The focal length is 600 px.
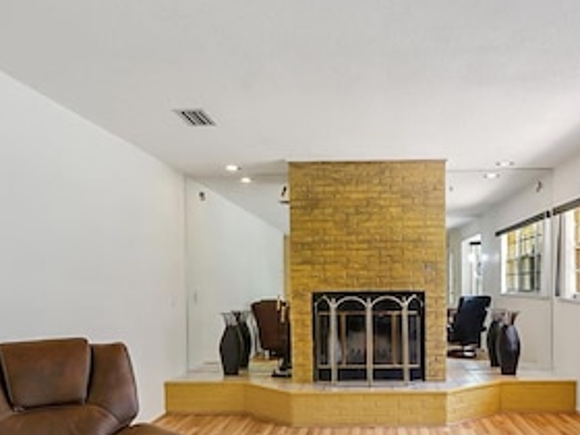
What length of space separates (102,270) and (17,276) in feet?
3.42

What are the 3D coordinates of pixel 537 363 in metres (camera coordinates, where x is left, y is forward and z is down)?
(-2.87, 6.47, 1.68)

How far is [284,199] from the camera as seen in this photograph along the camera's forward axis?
7.67 meters

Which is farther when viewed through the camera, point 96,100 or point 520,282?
point 520,282

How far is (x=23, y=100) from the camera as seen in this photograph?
392 cm

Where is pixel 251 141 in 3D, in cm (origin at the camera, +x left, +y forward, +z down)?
(28, 520, -59)

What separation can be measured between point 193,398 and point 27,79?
3.30m

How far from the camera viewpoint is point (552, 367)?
5.96 meters

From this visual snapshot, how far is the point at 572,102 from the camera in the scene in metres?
3.93

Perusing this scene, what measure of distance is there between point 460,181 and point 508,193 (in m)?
1.34

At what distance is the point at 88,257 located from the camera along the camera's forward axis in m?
4.50

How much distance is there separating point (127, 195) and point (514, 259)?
5.51 m

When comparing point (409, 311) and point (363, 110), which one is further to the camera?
point (409, 311)

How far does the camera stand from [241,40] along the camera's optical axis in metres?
3.16

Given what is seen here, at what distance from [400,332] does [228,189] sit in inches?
120

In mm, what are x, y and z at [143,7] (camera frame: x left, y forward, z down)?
(596, 2859, -875)

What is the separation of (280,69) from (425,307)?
3099 mm

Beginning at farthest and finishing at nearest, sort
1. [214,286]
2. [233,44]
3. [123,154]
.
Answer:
[214,286], [123,154], [233,44]

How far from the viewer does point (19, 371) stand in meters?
3.04

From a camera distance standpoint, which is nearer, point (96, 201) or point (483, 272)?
point (96, 201)

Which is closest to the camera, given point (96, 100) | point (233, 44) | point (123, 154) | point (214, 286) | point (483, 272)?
point (233, 44)

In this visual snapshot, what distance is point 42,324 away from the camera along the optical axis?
152 inches

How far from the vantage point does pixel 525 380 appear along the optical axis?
549 centimetres
